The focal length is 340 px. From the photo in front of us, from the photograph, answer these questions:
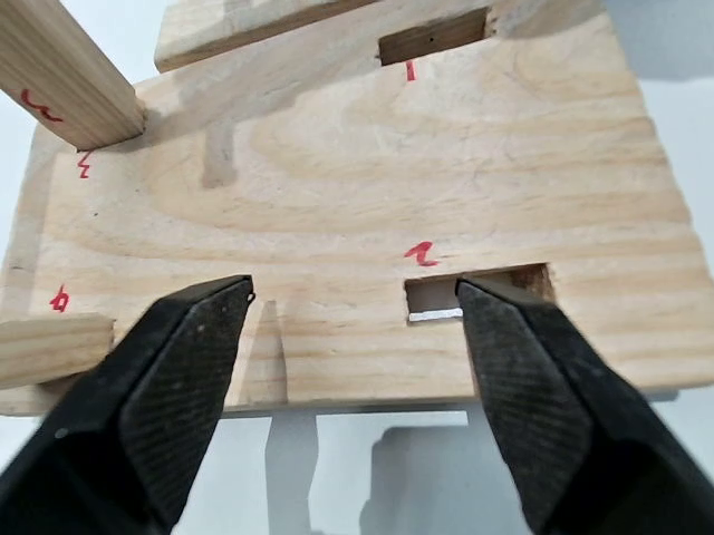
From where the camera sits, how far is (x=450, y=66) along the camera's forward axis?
12.8cm

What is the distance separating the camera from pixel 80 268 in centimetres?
14.4

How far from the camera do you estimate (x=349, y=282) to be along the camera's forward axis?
11.5 cm

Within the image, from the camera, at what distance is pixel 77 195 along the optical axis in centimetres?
15.6

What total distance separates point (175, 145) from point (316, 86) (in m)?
0.067

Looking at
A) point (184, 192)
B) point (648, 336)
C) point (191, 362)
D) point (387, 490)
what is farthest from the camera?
point (184, 192)

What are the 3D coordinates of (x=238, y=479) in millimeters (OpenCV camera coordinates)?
(-43, 75, 124)

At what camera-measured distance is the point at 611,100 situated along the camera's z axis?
0.110 m

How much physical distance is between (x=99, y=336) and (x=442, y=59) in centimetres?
16.8

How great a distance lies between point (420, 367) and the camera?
103mm

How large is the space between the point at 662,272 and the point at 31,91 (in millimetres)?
227

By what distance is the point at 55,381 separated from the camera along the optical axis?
126mm

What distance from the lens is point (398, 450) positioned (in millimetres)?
115

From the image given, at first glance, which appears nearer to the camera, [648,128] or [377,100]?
[648,128]

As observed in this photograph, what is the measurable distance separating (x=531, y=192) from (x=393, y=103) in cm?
6.1

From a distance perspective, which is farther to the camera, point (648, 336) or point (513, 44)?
point (513, 44)

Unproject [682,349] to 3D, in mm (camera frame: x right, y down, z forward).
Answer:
(86, 19, 89)

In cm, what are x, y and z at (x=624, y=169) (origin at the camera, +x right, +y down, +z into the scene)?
(8.2, -3.3, 10.4)

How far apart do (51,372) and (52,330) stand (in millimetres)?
14

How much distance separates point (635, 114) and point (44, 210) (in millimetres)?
242

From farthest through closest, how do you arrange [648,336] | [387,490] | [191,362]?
1. [387,490]
2. [648,336]
3. [191,362]

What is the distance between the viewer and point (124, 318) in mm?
133
